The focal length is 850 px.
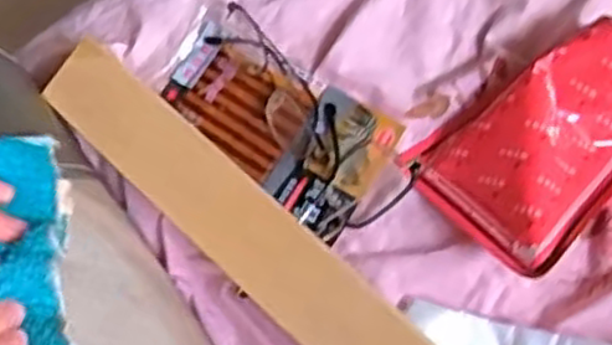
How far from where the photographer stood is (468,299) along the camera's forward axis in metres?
0.531

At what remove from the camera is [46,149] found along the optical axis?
0.496 metres

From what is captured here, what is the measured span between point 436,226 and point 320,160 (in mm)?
86

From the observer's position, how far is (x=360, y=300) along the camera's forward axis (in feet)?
1.623

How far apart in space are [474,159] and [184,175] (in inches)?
7.20

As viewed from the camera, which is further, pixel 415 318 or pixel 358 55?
pixel 358 55

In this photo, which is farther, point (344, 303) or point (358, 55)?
point (358, 55)

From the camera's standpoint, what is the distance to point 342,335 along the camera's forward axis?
487mm

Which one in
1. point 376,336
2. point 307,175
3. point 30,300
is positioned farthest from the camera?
point 307,175

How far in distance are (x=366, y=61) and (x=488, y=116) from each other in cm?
9.1

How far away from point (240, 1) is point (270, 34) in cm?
3.3

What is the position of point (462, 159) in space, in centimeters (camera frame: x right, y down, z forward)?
(10.0, -0.8, 54.0)

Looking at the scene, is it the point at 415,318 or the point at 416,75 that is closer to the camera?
the point at 415,318

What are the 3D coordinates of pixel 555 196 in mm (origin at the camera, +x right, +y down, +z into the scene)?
(150, 15, 506)

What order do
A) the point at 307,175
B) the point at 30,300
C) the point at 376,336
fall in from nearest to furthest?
the point at 30,300
the point at 376,336
the point at 307,175

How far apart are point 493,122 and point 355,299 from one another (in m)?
0.145

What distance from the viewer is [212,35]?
0.590 metres

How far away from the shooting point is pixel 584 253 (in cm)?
53.2

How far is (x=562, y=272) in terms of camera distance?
526 millimetres

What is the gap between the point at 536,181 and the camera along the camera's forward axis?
0.511 meters

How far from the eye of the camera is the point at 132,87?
56.3cm

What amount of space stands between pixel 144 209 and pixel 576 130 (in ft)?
0.932

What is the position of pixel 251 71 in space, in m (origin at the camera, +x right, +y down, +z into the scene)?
(-0.037, -0.068, 0.577)
